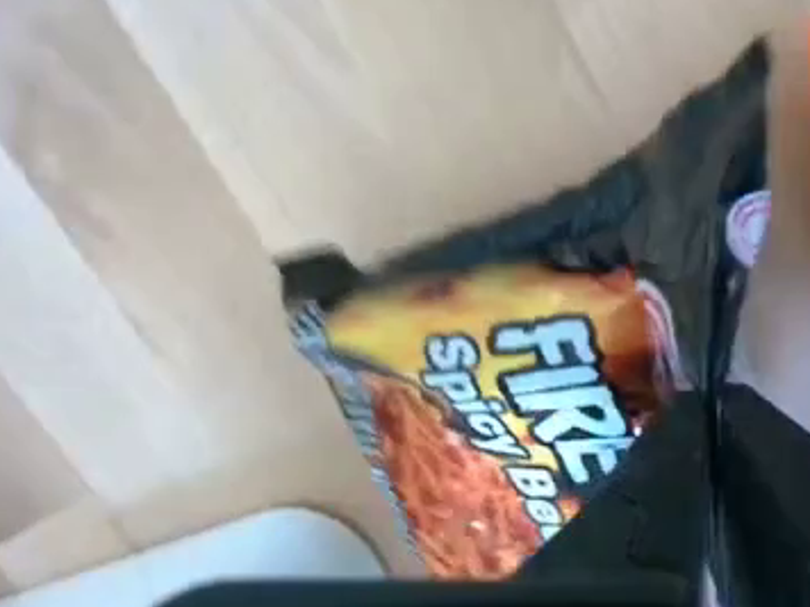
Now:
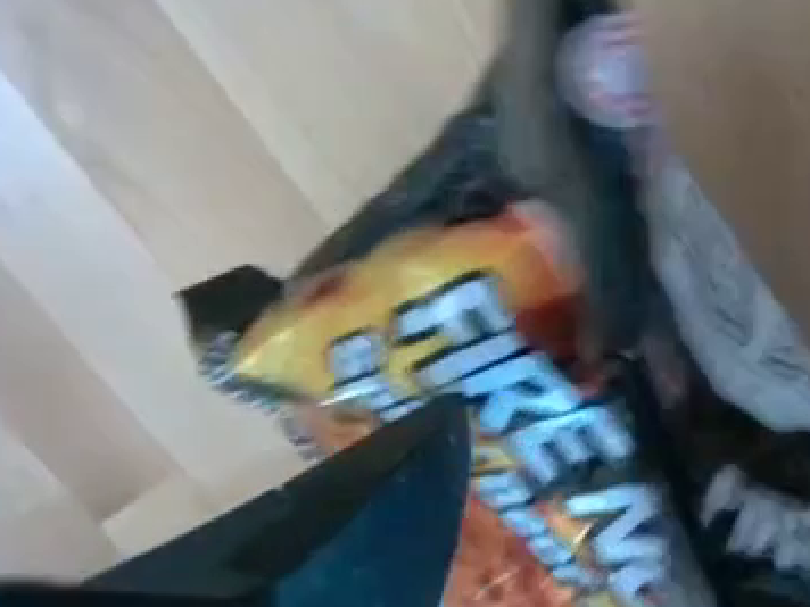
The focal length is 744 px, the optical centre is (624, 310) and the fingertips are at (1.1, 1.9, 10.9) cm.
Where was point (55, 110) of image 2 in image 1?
[34, 159]
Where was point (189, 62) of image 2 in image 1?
[179, 134]
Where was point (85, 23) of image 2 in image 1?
[84, 92]
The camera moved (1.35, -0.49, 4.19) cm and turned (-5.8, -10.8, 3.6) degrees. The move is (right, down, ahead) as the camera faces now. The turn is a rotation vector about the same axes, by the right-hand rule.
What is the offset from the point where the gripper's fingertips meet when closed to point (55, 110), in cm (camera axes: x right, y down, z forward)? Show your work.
In image 1: (34, 159)
Lens distortion: small
With the camera's turn undone = (34, 159) rotated by (5.8, 10.8, -3.6) degrees = (216, 132)
Disparity in x = 216 − 55 = 161 px
Pixels from centre = 216 − 624 = -408 px
Depth = (focal length × move right − pixels from centre × move ahead) / disparity = (744 × 1.35 − (-408) × 4.19) / 161 = (1004.4 − (-1709.52)) / 161 = 2713.92 / 161 = 16.9 cm
Right of the camera ≈ -13.1 cm
Down from the camera ≈ -4.6 cm
Offset = (right, down, depth) − fingertips = (-13.1, -4.6, 16.9) − (1.1, 1.9, 10.9) = (-14.2, -6.5, 6.0) cm
Between the fingers? no
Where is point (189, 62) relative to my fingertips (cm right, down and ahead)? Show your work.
In image 1: (179, 134)
Lens distortion: small
With the camera's turn undone = (179, 134) rotated by (5.8, 10.8, -3.6) degrees = (332, 94)
Disparity in x = 332 − 189 = 143 px
Pixels from centre = 332 − 624 = -292 px
Depth = (focal length × move right − pixels from centre × move ahead) / disparity = (744 × 1.35 − (-292) × 4.19) / 143 = (1004.4 − (-1223.48)) / 143 = 2227.88 / 143 = 15.6 cm
Right of the camera = (x − centre x) × depth / focal length = (189 − 624) × 15.6 / 744 = -9.1 cm
Down from the camera = (y − centre y) × depth / focal length = (62 − 310) × 15.6 / 744 = -5.2 cm
Offset = (right, down, depth) − fingertips = (-9.1, -5.2, 15.6) − (1.1, 1.9, 10.9) = (-10.2, -7.1, 4.7) cm
Between the fingers? no
